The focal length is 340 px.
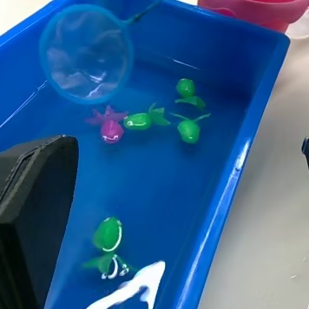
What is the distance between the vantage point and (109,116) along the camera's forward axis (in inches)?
11.31

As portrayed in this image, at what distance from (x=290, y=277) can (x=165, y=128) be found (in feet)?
0.485

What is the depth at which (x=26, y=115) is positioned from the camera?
0.280m

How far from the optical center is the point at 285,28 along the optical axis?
1.131 feet

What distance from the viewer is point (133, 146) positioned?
0.269 metres

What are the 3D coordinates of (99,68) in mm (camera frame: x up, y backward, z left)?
(67, -274, 43)

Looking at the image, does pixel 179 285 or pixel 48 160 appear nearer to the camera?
pixel 48 160

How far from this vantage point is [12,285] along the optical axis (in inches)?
2.52

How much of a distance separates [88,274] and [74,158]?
124mm

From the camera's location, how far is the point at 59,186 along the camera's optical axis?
0.082 m

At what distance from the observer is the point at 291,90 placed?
35.5 centimetres

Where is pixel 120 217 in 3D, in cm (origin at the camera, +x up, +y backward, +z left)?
(-4.2, -22.8, 2.3)

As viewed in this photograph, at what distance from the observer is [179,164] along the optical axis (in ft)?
0.862

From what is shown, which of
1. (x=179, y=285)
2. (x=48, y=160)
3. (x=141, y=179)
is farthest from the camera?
(x=141, y=179)

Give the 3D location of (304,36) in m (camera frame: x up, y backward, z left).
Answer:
(0.157, -0.444, -0.198)

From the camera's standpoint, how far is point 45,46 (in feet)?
0.827

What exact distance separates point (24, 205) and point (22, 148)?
2.1 centimetres

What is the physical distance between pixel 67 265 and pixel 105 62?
15.6 cm

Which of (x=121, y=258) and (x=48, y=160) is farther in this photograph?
(x=121, y=258)

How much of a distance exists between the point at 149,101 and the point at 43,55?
0.316 ft

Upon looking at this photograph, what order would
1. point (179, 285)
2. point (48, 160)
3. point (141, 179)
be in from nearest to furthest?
point (48, 160) → point (179, 285) → point (141, 179)

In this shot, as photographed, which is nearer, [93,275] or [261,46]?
[93,275]
